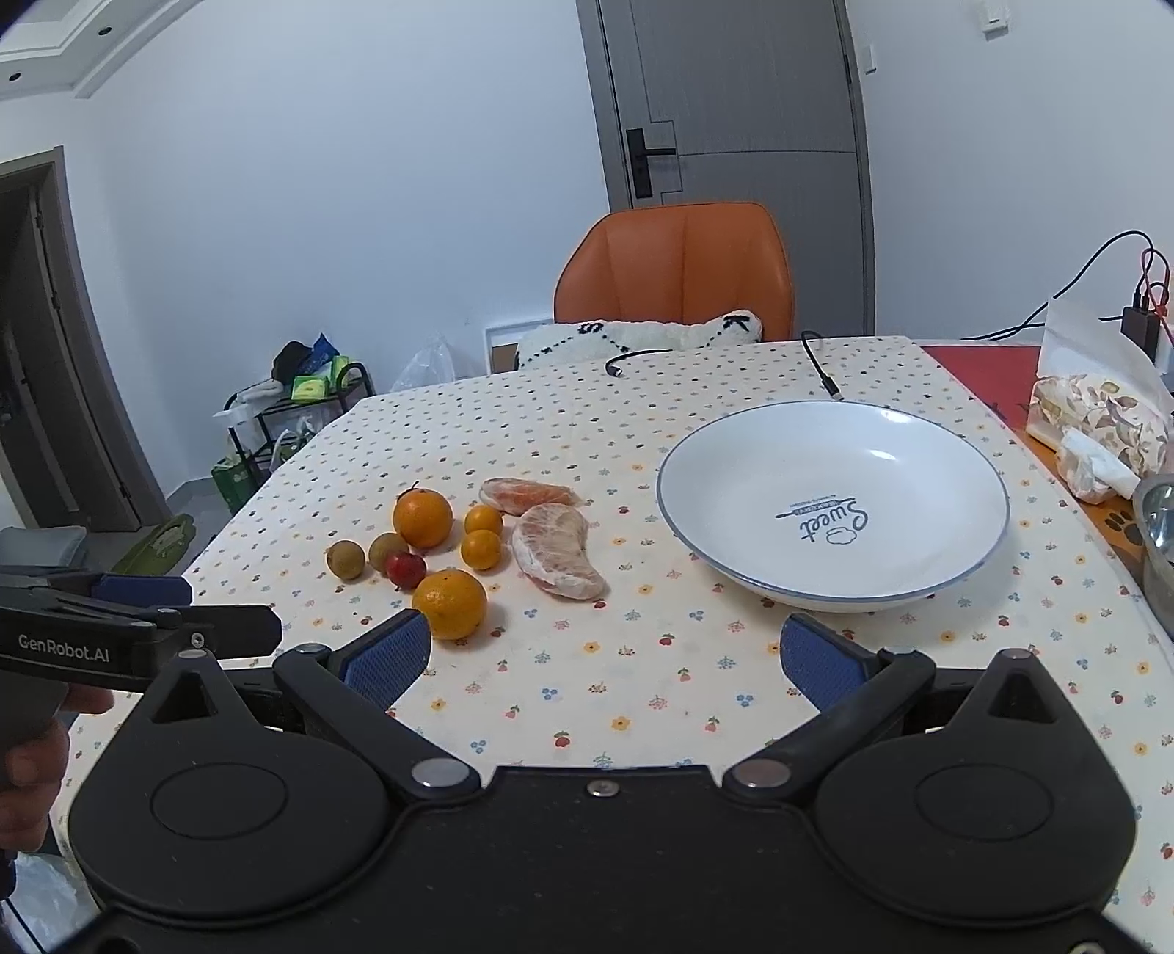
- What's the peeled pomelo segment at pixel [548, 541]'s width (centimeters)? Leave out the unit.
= 4.1
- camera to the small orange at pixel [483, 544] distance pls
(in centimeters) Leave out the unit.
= 32.1
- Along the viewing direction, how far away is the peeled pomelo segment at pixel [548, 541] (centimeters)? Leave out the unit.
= 31.5
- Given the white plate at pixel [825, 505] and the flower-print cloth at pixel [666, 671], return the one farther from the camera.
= white plate
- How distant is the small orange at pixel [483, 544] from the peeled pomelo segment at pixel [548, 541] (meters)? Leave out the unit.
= 0.041
